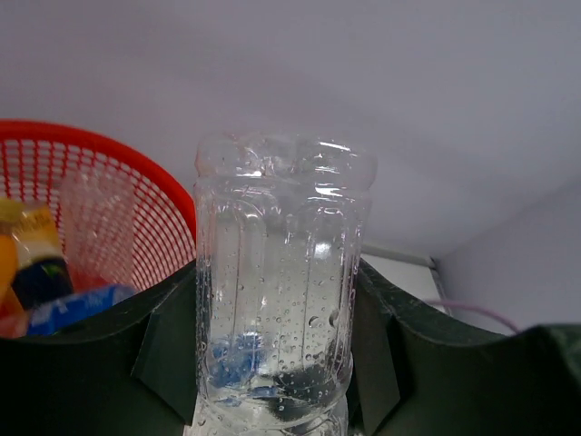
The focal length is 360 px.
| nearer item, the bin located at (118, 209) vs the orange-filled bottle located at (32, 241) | the orange-filled bottle |
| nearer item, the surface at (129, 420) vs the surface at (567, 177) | the surface at (129, 420) |
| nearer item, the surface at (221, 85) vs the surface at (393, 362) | the surface at (393, 362) |
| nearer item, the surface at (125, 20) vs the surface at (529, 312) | the surface at (125, 20) |
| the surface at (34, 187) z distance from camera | 336 millimeters |
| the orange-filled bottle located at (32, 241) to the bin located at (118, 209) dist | 78 millimeters |
